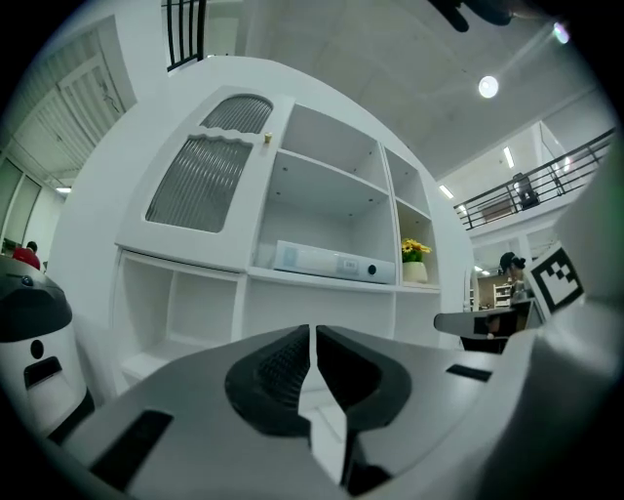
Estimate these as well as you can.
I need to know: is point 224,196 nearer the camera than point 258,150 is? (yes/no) Yes.
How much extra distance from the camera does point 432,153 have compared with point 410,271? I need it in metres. 2.376 meters.
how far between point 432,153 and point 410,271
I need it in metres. 4.611 meters.
